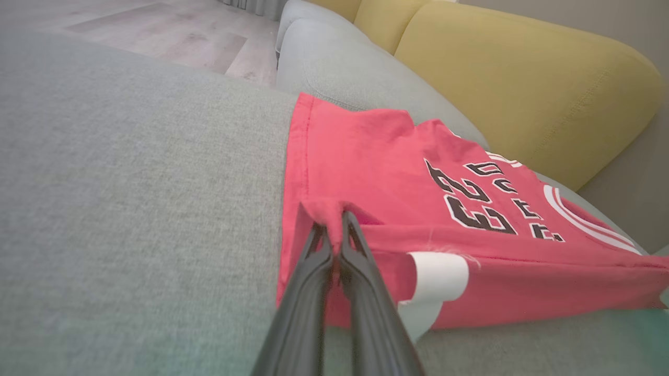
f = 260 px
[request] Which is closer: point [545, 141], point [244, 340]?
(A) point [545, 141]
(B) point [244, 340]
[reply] B
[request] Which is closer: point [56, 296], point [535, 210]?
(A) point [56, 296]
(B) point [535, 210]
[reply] A
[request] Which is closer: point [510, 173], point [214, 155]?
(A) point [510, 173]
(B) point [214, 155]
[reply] B
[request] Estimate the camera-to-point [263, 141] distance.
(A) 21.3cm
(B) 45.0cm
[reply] A
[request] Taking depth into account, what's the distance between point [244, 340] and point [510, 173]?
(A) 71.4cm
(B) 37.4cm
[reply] B
